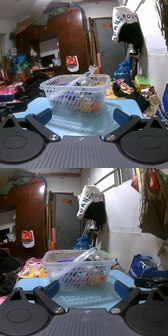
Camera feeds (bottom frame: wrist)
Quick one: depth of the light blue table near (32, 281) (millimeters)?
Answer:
401
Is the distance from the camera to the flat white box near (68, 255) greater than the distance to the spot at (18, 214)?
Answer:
no
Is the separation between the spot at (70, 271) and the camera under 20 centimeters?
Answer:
no
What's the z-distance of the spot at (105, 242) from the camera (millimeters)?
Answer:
1541
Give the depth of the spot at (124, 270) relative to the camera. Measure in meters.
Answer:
1.125
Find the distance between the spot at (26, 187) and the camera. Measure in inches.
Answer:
70.6
